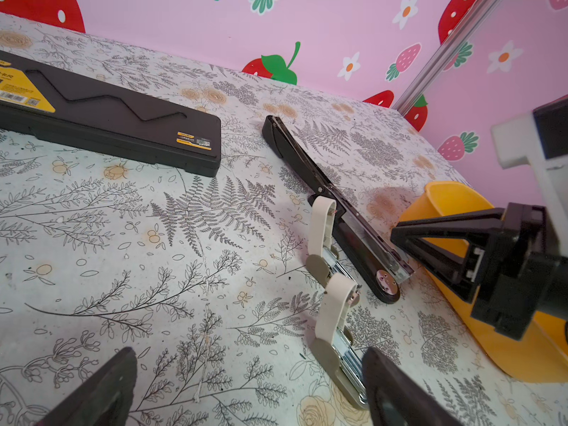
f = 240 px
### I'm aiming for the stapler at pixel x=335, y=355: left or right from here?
right

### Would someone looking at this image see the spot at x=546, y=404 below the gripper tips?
yes

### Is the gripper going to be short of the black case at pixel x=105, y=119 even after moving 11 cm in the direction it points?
yes

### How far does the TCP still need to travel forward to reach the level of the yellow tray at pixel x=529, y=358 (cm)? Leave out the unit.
9.4

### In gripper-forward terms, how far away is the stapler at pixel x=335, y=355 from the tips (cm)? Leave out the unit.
6.4

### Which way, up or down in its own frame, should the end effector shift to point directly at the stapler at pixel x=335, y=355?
down

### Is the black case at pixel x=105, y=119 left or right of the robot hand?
left

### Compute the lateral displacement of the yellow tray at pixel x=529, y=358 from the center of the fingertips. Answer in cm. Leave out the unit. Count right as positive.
28.6

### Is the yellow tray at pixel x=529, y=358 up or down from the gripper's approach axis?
down

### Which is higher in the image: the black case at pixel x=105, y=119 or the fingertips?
the black case at pixel x=105, y=119

